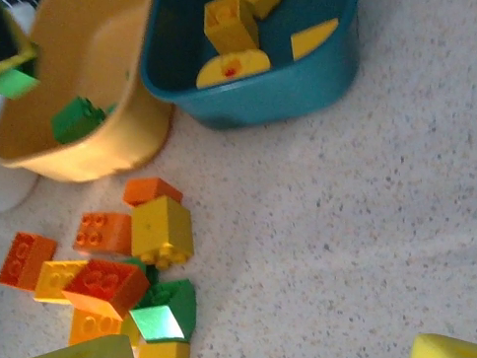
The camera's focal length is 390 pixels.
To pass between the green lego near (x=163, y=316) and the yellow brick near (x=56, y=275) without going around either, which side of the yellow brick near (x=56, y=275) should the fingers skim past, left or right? Right.
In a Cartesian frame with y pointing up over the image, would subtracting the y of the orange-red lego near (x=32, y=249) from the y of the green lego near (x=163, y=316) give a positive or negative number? Negative.
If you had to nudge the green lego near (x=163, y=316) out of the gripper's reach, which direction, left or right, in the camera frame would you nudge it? Left.
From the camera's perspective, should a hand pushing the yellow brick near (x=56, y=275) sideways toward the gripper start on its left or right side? Left.
